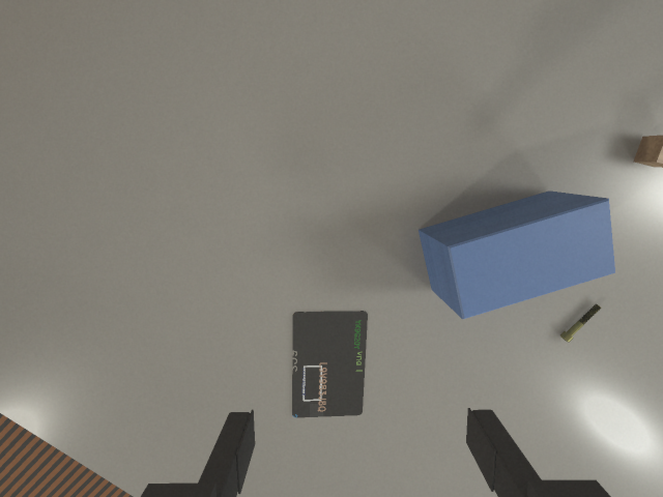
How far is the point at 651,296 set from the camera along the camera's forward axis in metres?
0.296

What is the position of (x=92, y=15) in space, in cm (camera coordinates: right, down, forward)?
(-13.6, -13.3, 21.6)

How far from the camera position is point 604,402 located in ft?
1.032

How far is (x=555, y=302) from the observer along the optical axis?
289 millimetres

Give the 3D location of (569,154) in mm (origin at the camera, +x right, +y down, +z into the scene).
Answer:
(164, -65, 263)

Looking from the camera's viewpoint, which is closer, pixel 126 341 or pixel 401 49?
pixel 401 49

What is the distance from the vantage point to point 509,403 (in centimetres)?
30.6

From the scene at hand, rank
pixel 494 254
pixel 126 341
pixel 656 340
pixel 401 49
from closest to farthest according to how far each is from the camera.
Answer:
pixel 494 254, pixel 401 49, pixel 126 341, pixel 656 340

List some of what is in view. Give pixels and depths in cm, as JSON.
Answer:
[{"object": "block", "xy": [518, 251], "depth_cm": 21.7}, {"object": "bolt", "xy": [579, 323], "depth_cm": 28.9}, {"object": "card", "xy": [328, 362], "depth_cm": 28.1}, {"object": "cube", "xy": [651, 151], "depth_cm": 25.7}]

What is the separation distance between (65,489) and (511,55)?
1.466 meters

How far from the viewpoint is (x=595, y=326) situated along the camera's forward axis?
297mm

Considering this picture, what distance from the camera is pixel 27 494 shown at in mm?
1081

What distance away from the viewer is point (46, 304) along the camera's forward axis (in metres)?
0.251

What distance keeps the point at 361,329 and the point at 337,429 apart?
0.085 meters

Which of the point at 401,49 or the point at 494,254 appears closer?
the point at 494,254

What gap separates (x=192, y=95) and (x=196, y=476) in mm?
277

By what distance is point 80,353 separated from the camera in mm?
261

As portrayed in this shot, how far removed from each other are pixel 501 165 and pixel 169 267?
0.773 ft
